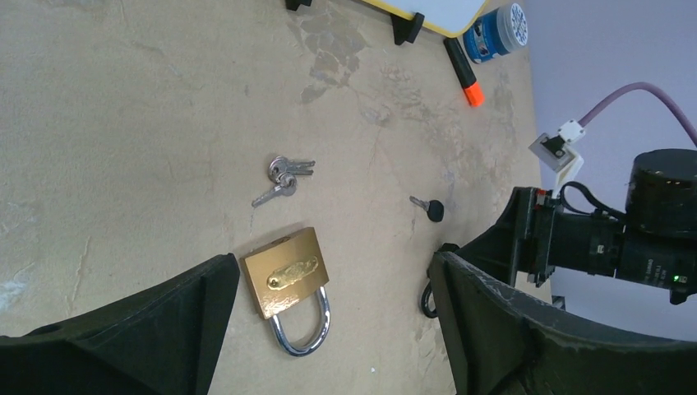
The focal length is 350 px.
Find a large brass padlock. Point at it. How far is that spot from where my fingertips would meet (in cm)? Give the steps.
Where the fingertips would meet: at (335, 260), depth ≈ 14.8 cm
Large brass padlock: at (288, 276), depth ≈ 27.5 cm
Forward = object depth − fingertip depth = 27.5 − 14.8 = 12.7 cm
Right of the fingertips ≈ -4.3 cm
Down from the fingertips ≈ 3.3 cm
Straight-line distance = √(forward² + right² + down²) = √(12.7² + (-4.3)² + 3.3²) = 13.8 cm
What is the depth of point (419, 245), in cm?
42.0
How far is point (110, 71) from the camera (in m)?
0.214
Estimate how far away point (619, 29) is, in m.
0.629
